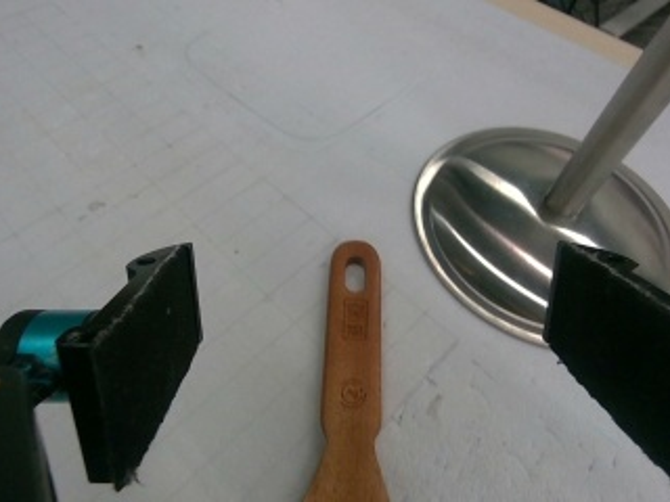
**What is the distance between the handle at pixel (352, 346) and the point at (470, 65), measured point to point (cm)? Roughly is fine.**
24

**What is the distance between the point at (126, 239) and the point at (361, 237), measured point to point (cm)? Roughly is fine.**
12

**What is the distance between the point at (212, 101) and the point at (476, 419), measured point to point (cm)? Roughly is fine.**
24

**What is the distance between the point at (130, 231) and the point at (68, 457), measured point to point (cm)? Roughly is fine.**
11

